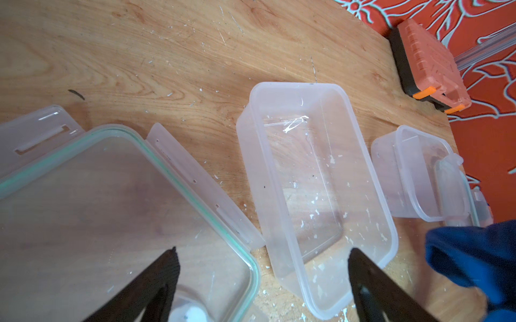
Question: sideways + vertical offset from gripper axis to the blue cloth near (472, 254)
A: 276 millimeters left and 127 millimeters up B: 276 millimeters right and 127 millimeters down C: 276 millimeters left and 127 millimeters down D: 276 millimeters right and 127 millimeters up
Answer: B: 276 millimeters right and 127 millimeters down

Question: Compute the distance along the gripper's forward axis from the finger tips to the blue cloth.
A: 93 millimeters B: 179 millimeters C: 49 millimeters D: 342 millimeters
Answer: A: 93 millimeters

